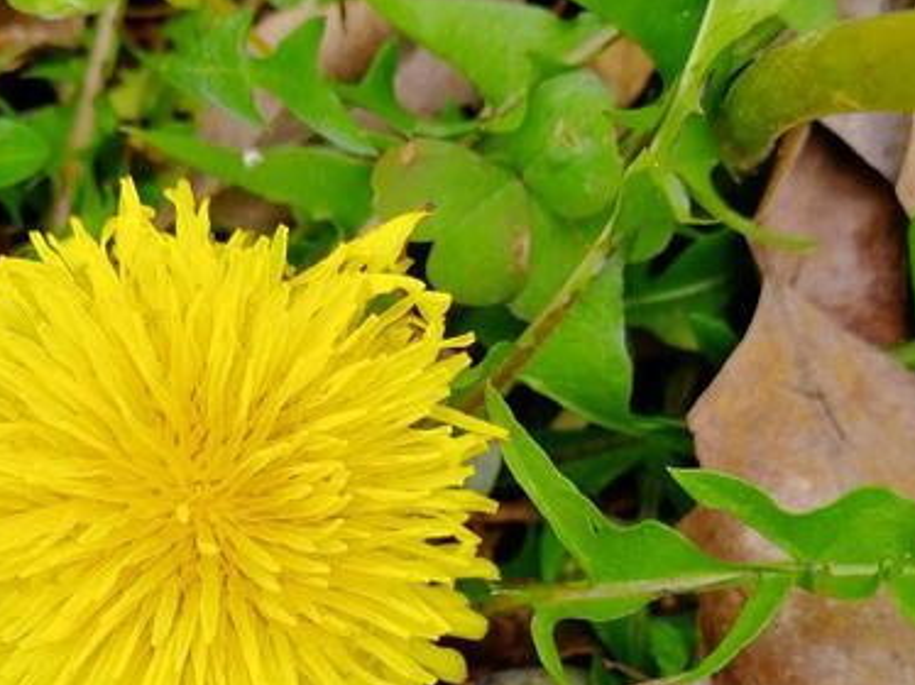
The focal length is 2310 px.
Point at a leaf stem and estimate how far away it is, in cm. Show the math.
Position in the image: (86, 111)
Edges: (57, 231), (118, 1)
Apparent size = √((118 − 57)² + (231 − 1)²) = 238 px
Real size ≈ 1.7 cm
Depth = focal length × real size / apparent size = 2310 × 1.7 / 238 = 16.5 cm
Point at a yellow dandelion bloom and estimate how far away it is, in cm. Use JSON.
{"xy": [184, 517], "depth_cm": 12.7}
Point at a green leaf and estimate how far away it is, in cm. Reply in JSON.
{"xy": [483, 37], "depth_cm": 15.2}
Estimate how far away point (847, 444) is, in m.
0.15
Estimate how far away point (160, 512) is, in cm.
12.8
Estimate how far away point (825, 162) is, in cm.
15.4
